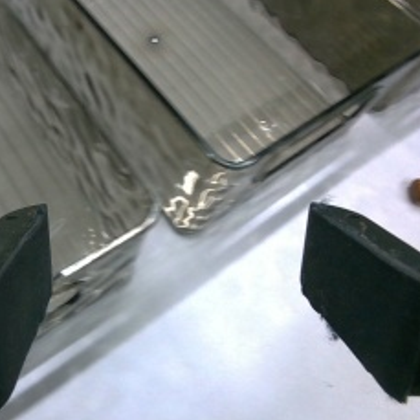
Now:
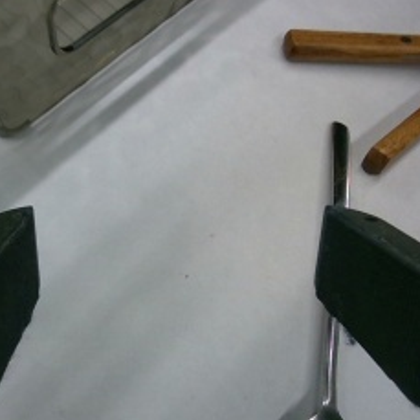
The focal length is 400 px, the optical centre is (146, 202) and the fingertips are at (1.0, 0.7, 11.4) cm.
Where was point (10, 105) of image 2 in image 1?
[200, 213]
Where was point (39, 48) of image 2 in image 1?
[246, 182]
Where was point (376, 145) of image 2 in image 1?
out of view
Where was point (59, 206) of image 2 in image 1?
[224, 304]
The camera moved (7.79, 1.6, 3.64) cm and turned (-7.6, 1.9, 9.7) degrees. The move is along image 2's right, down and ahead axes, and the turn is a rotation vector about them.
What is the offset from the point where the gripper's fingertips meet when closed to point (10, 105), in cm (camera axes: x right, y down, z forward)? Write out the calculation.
Same point in image 1: (200, 213)
Lens distortion: small
Corrected for the turn = (200, 213) rotated by (7.6, -1.9, -9.7) degrees = (183, 152)
Parallax in x = 183 - 10 = 173 px
Pixels from centre = 183 - 146 = 37 px
Depth = (focal length * move right - pixels from centre * move ahead) / parallax = (400 * 7.79 - 37 * 3.64) / 173 = (3116 - 134.68) / 173 = 2981.32 / 173 = 17.2 cm
Right of the camera = (x - centre x) * depth / focal length = (10 - 146) * 17.2 / 400 = -5.8 cm
Down from the camera = (y - centre y) * depth / focal length = (105 - 202) * 17.2 / 400 = -4.2 cm
From the fingertips = (right, down, depth) - fingertips = (-5.8, -4.2, 17.2) - (1.0, 0.7, 11.4) = (-6.8, -4.9, 5.8) cm
Between the fingers? no
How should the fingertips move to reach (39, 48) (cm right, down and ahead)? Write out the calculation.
Same point in image 1: (246, 182)
Lens distortion: small
Corrected for the turn = (246, 182) rotated by (7.6, -1.9, -9.7) degrees = (224, 113)
Parallax in x = 224 - 39 = 185 px
Pixels from centre = 224 - 146 = 78 px
Depth = (focal length * move right - pixels from centre * move ahead) / parallax = (400 * 7.79 - 78 * 3.64) / 185 = (3116 - 283.92) / 185 = 2832.08 / 185 = 15.3 cm
Right of the camera = (x - centre x) * depth / focal length = (39 - 146) * 15.3 / 400 = -4.1 cm
Down from the camera = (y - centre y) * depth / focal length = (48 - 202) * 15.3 / 400 = -5.9 cm
From the fingertips = (right, down, depth) - fingertips = (-4.1, -5.9, 15.3) - (1.0, 0.7, 11.4) = (-5.1, -6.6, 3.9) cm
Between the fingers? no
